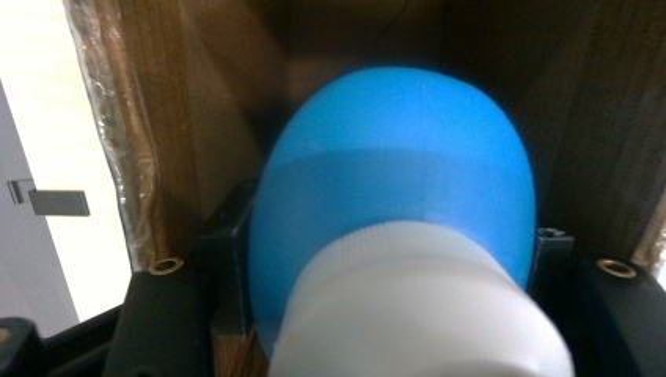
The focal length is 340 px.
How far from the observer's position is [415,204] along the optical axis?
6.7 cm

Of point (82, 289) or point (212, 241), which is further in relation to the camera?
point (82, 289)

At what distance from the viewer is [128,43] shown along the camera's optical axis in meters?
0.060

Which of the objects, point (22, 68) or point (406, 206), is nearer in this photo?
point (406, 206)

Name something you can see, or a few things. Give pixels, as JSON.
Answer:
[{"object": "blue rounded bottle", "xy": [393, 172]}, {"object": "white ribbed cap", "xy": [417, 313]}]

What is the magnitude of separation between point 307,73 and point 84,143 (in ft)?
0.585

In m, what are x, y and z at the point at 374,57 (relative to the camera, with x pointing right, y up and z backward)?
(0.026, 0.082, -0.212)

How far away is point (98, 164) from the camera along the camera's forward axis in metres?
0.258

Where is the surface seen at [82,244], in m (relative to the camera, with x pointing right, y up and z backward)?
(-0.212, -0.047, -0.285)

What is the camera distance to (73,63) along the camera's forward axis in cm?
23.3

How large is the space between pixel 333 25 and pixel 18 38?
0.705 feet

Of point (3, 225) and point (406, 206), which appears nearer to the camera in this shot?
point (406, 206)

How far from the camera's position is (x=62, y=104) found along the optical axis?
0.243 meters

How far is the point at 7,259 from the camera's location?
2.072ft

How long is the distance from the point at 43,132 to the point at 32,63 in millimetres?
49

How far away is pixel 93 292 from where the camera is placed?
303 millimetres

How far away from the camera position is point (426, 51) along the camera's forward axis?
0.210m

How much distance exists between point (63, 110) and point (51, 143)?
30 millimetres
